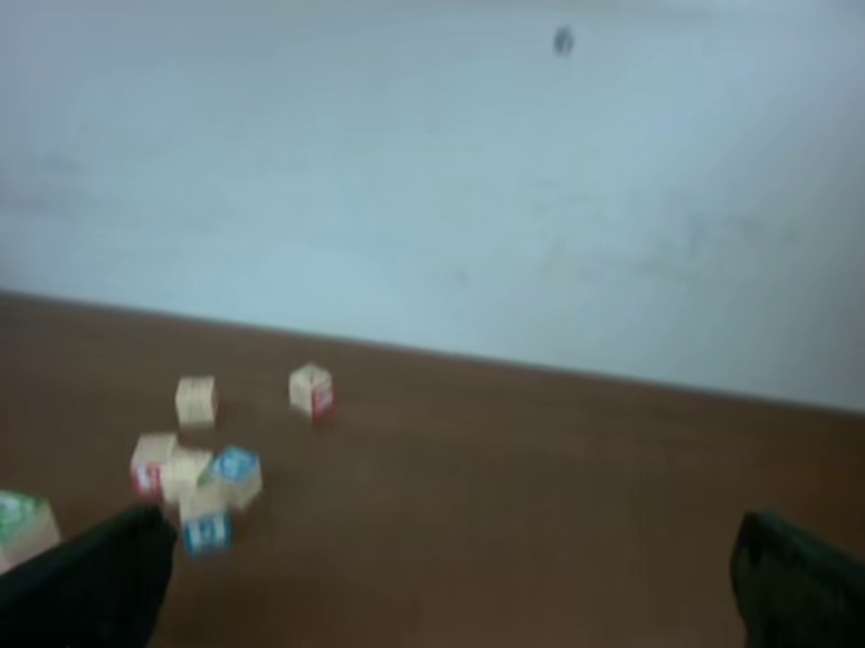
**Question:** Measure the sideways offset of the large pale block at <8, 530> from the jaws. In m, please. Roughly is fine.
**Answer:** 0.21 m left to line up with the large pale block at <8, 530>.

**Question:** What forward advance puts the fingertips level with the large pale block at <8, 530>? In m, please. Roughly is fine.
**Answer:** About 0.14 m along the axis.

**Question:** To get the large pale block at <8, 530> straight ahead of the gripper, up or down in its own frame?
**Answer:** In the gripper's own frame, the vertical direction toward the large pale block at <8, 530> is down.

